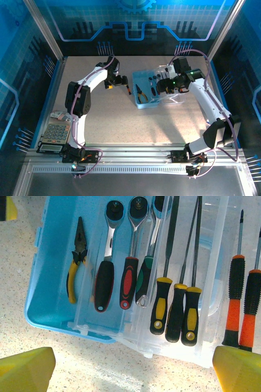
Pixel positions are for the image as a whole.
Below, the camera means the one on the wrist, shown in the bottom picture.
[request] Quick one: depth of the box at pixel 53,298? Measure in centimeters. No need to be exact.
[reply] 30
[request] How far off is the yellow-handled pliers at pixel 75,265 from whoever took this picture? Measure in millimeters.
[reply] 294
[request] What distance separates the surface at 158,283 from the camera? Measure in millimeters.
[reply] 172
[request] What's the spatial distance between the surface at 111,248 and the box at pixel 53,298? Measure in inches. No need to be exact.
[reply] 6
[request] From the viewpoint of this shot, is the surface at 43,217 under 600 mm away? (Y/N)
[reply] Y.
